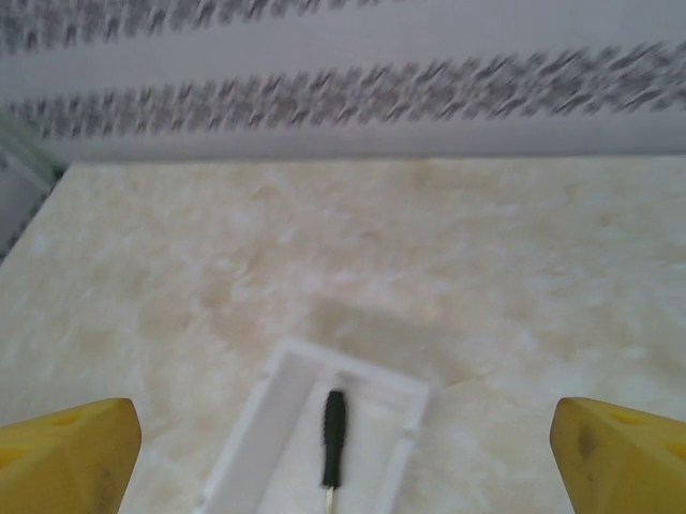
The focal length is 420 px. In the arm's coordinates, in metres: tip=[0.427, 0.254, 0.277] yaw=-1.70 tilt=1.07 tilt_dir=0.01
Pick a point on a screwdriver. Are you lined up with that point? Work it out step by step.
Screwdriver: pixel (334, 411)
Where the gripper would land if it went straight down: (433, 509)
Gap right in the picture ≈ -0.071 m
Gap up in the picture ≈ 0.070 m
Picture right, in the arm's axes = (cos(yaw), sin(yaw)) = (cos(-1.70), sin(-1.70)) = (-0.129, -0.992)
Picture up, in the arm's axes = (-sin(yaw), cos(yaw)) = (0.992, -0.129)
Move = gap right × picture right + gap up × picture up = -0.071 × (-0.129, -0.992) + 0.070 × (0.992, -0.129) = (0.079, 0.061) m
Goal = tip + move = (0.427, 0.254) + (0.079, 0.061) = (0.506, 0.315) m
Distance to move = √(0.079² + 0.061²) = 0.100 m
Lined up (within 0.02 m)? 0.100 ≥ 0.02, so no
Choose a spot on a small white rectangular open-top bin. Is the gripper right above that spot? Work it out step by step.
Small white rectangular open-top bin: pixel (268, 470)
Where the gripper would land if it went straight down: (433, 509)
Gap right in the picture ≈ -0.128 m
Gap up in the picture ≈ 0.029 m
Picture right, in the arm's axes = (cos(yaw), sin(yaw)) = (cos(-1.70), sin(-1.70)) = (-0.129, -0.992)
Picture up, in the arm's axes = (-sin(yaw), cos(yaw)) = (0.992, -0.129)
Move = gap right × picture right + gap up × picture up = -0.128 × (-0.129, -0.992) + 0.029 × (0.992, -0.129) = (0.045, 0.123) m
Goal = tip + move = (0.427, 0.254) + (0.045, 0.123) = (0.472, 0.377) m
Distance to move = √(0.045² + 0.123²) = 0.131 m
Lined up (within 0.02 m)? 0.131 ≥ 0.02, so no
